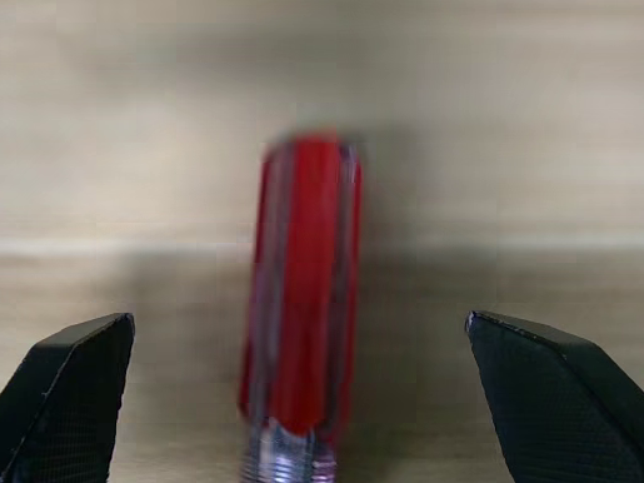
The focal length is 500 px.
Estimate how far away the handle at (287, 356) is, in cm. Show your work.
Real span ≈ 2.3 cm
Opposite edges: (244, 353), (352, 361)
Span in the image = √((352 - 244)² + (361 - 353)²) = 108 px
Depth = focal length · real span / span in the image = 500 · 2.3 / 108 = 10.6 cm
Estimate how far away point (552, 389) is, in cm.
7.4
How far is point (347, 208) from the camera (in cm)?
10.6
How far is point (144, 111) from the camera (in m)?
0.126
